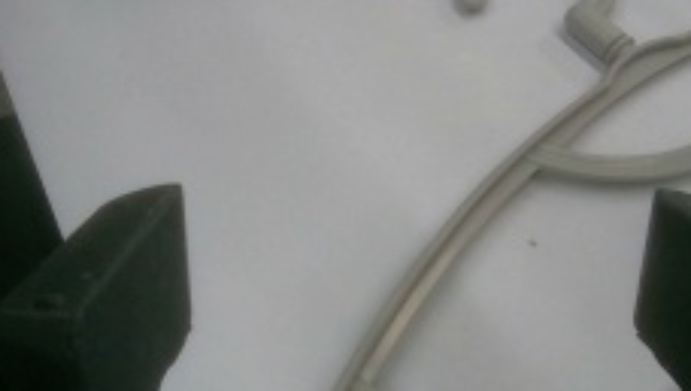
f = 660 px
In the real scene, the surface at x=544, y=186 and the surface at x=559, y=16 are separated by 8.3 centimeters, point to point.
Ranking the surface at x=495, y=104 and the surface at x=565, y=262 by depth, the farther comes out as the surface at x=495, y=104.
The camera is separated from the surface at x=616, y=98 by 23.6 centimeters.
